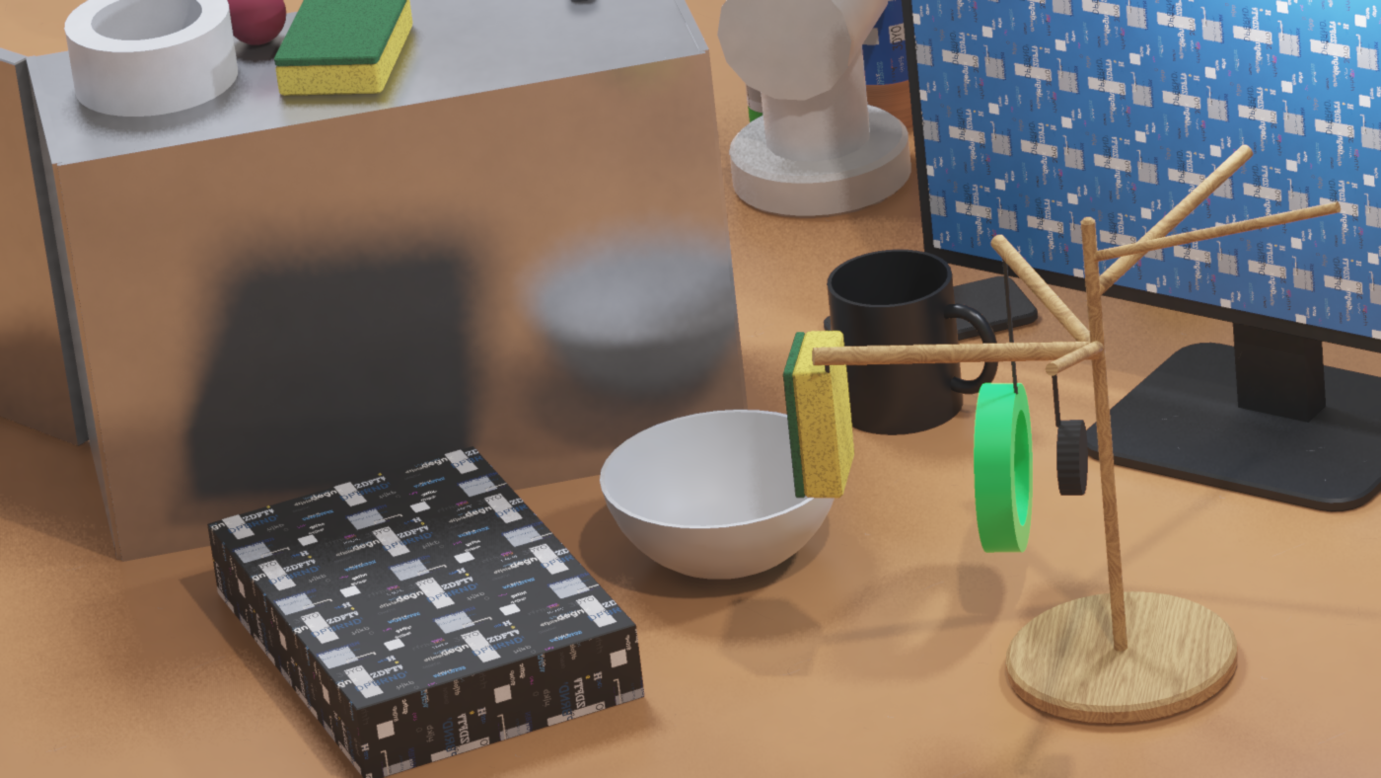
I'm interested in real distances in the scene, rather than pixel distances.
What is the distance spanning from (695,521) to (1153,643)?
373mm

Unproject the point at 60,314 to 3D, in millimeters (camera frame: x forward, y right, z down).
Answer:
(4333, -443, -52)

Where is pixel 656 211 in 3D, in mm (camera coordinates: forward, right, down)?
(4188, -23, -120)

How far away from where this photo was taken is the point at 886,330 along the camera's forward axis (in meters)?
4.240

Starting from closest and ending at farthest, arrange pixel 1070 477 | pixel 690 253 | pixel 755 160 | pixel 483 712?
pixel 1070 477
pixel 483 712
pixel 690 253
pixel 755 160

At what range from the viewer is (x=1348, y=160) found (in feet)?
13.393

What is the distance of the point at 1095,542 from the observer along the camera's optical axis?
4.118 m

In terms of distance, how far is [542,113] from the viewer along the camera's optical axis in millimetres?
4139

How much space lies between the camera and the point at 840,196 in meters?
4.578

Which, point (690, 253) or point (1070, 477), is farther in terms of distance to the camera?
point (690, 253)

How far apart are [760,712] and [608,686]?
0.330ft

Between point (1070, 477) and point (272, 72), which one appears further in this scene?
point (272, 72)

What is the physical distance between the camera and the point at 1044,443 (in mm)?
4246

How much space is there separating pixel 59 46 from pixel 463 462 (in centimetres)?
94.5

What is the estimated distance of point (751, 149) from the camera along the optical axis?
15.166 ft

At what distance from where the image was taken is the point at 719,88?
480.6cm

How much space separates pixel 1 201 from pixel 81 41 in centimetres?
21.6
